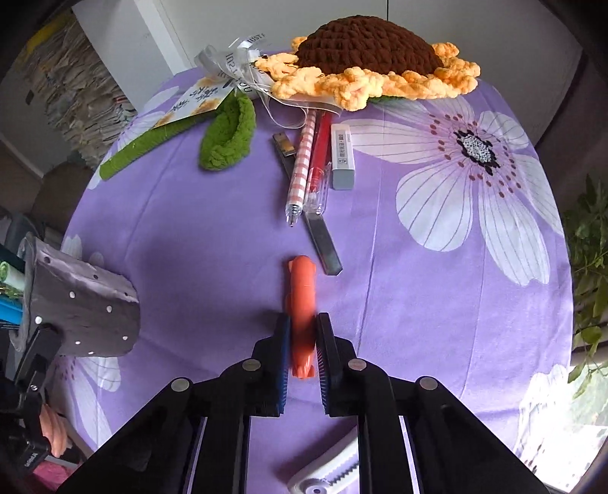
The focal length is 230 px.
Which is nearer in depth, the red pen located at (319, 152) or the orange pen located at (302, 289)? Answer: the orange pen
From this vantage point, how far off is the cloth located at (418, 323)? A rough figure will do. Answer: ~121 millimeters
Report the depth value at the dark metal bar located at (323, 239). A rough figure will do. Answer: ~144 millimeters
Can you tell how far the white eraser located at (343, 156) is from the camera? A rough figure will do. Answer: ~155 millimeters
Please tell me whether pixel (444, 109) or the checked pen located at (302, 167) is farther from the camera. Answer: pixel (444, 109)
The white eraser located at (343, 156) and the orange pen located at (302, 289): distance? A rough figure will do. Answer: ~99 millimeters
Report the depth value at pixel (233, 261). A rough figure will do. Answer: ~150 millimeters
